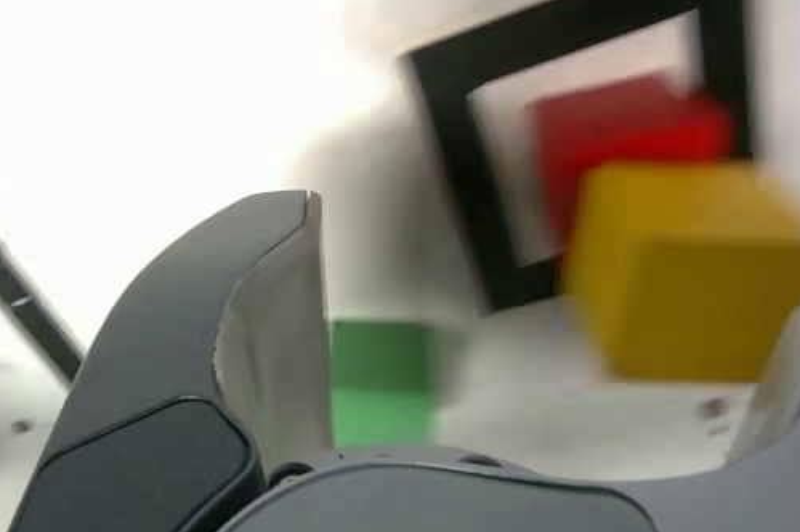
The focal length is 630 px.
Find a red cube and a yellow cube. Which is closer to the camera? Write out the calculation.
Red cube: pixel (630, 119), depth ≈ 16.7 cm
Yellow cube: pixel (691, 261), depth ≈ 13.0 cm
Compare the depths: 13.0 < 16.7
Closer: yellow cube
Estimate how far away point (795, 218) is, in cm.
13.2
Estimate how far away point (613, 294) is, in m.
0.143
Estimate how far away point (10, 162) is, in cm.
22.5
